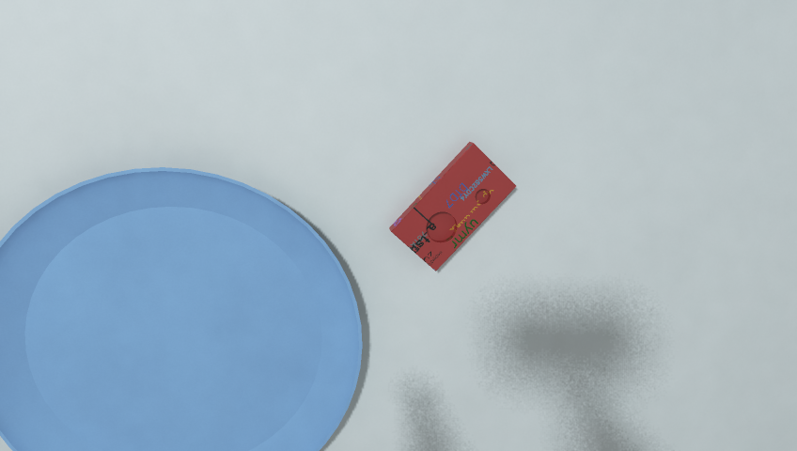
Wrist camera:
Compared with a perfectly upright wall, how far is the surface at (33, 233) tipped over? 60°
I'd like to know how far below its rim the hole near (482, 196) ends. 0.4 cm
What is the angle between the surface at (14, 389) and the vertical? 65°
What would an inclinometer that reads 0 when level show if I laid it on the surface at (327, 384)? 25°
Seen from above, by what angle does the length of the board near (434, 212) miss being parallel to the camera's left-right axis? 46°
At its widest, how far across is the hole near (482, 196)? 0.9 cm
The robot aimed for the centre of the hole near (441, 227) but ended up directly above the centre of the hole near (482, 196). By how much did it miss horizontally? 3.1 cm
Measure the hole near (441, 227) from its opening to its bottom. 0.4 cm
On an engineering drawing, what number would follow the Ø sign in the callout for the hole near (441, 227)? 1.9 cm
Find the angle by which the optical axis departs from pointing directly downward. 16°
